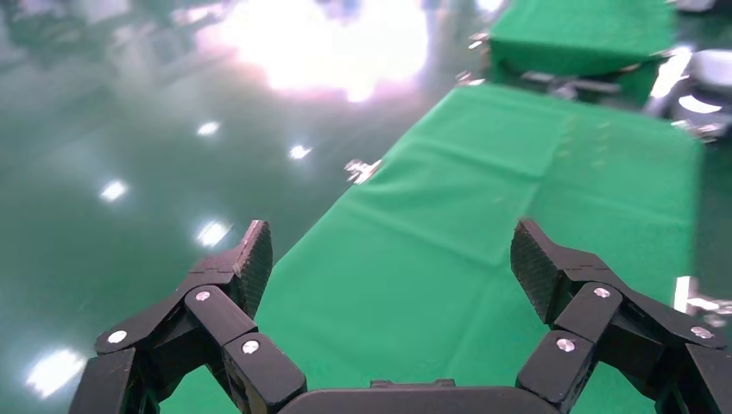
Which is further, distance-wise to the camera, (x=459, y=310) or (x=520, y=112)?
(x=520, y=112)

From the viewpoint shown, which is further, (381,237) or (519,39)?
(519,39)

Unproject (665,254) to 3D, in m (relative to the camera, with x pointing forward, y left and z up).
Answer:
(0.594, -0.477, -0.068)

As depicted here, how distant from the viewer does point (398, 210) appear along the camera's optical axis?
677mm

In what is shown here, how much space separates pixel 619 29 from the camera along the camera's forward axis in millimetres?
1201

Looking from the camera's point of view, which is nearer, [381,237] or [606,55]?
[381,237]

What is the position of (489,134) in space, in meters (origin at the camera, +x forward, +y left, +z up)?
(0.834, -0.273, 0.170)

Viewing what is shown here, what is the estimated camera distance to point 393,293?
0.557 meters

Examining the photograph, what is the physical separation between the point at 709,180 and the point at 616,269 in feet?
1.101

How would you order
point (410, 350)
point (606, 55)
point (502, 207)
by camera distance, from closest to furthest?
point (410, 350), point (502, 207), point (606, 55)

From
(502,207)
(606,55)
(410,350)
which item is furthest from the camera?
(606,55)

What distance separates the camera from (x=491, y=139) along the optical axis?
0.820m

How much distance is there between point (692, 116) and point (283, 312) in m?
1.958

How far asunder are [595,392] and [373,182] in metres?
0.478

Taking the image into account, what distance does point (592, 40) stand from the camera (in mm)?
1156

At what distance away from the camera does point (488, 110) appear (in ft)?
2.955

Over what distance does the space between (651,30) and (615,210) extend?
2.933 feet

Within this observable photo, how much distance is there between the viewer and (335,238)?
633 mm

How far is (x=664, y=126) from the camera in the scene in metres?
0.833

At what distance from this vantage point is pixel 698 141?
0.789 metres

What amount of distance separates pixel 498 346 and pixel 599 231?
11.51 inches

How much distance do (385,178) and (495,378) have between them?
408mm

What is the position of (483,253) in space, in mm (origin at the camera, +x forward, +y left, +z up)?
(610, -190, -68)
